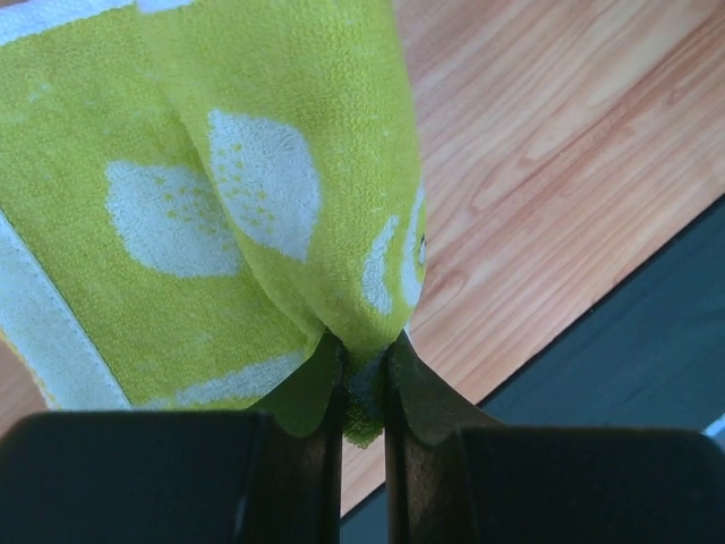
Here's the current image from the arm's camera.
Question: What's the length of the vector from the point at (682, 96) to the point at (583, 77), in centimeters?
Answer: 4.4 centimeters

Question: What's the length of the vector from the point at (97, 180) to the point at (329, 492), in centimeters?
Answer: 9.4 centimeters

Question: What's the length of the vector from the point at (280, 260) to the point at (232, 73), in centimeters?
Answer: 4.3 centimeters

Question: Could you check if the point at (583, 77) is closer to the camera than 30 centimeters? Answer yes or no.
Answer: yes

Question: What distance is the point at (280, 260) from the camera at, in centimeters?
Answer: 10.8 centimeters

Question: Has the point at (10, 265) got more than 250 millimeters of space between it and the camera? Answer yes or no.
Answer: no

